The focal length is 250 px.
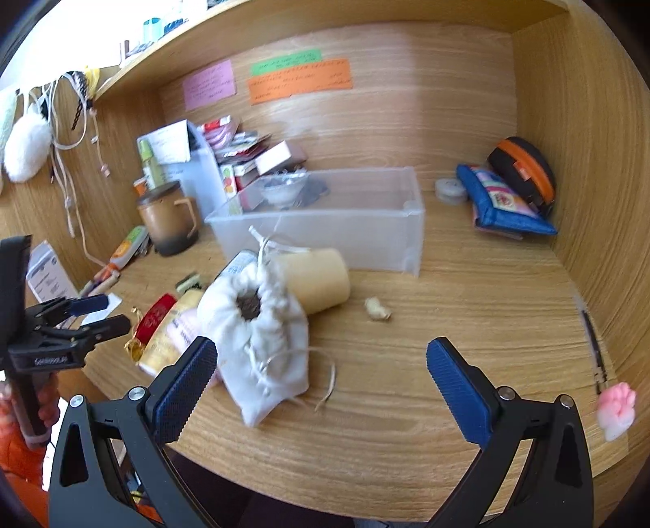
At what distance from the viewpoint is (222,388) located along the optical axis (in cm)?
18.2

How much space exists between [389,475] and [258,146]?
0.520 metres

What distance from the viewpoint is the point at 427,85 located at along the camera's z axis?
32.4cm

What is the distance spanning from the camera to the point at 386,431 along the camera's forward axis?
0.139 m

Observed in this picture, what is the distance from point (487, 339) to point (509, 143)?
306 mm

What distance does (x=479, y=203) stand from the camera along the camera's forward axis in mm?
280

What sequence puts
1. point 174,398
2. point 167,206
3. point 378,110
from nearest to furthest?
1. point 174,398
2. point 167,206
3. point 378,110

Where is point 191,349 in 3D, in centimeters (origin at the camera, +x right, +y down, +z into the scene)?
(-5.2, 3.2, 8.8)

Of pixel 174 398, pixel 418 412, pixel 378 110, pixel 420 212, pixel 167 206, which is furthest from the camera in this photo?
pixel 378 110

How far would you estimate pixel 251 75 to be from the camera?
1.246ft

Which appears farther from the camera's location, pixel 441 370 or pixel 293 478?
pixel 293 478

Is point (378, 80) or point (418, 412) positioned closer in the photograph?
point (418, 412)

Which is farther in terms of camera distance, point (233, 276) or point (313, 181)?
point (313, 181)

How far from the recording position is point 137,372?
7.67 inches

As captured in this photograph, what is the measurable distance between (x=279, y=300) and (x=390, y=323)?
0.354 ft

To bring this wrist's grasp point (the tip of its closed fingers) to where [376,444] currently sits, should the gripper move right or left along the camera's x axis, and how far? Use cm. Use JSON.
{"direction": "right", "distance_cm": 3.5}

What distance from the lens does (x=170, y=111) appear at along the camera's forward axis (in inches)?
17.77

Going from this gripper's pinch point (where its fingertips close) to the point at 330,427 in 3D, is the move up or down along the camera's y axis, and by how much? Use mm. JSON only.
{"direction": "down", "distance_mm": 72}

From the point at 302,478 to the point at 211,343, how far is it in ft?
0.361

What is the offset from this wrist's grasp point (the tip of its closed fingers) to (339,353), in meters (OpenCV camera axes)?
(0.014, 0.033, 0.070)

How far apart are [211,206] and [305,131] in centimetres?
23.7

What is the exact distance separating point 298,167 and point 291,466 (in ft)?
1.522

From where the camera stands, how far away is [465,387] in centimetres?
6.8

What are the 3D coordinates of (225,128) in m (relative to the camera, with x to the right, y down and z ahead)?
(-0.179, -0.266, 0.395)

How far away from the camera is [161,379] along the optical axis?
0.068 meters

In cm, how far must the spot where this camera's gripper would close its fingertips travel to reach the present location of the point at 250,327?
4.4

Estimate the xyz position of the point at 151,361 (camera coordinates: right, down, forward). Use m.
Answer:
(-0.152, 0.082, 0.177)
